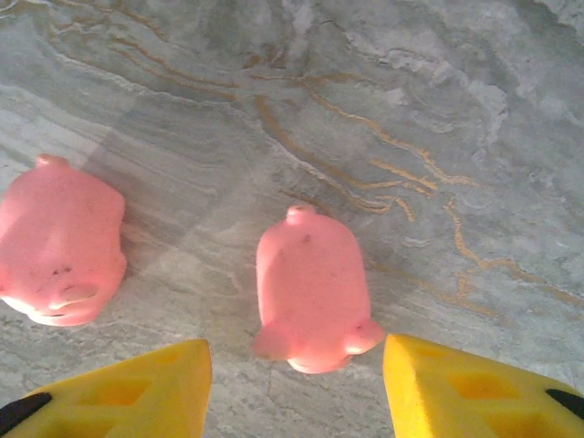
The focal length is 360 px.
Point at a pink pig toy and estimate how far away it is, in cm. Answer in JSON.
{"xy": [61, 257], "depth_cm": 9.2}
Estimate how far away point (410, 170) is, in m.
0.11
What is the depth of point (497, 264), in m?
0.11
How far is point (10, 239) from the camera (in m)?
0.09
